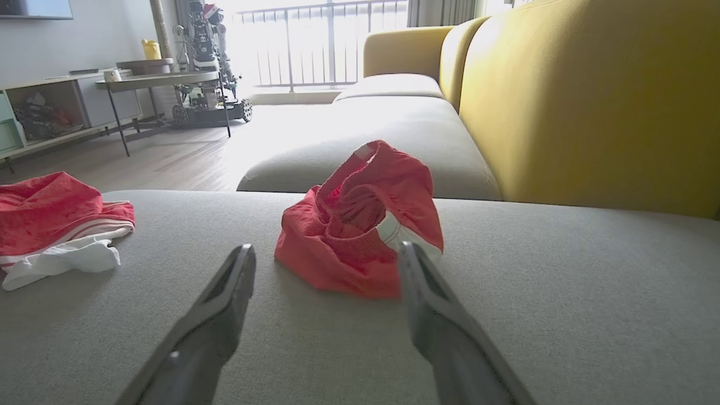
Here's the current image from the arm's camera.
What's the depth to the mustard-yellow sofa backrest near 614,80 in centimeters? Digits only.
52.4

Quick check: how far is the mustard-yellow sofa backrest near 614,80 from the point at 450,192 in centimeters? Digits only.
29.5

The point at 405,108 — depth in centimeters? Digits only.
124.1

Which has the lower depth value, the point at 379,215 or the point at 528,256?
point at 379,215

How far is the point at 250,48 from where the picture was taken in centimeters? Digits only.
350.4

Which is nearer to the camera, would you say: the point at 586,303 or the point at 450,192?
point at 586,303

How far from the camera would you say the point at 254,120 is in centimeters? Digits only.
285.8

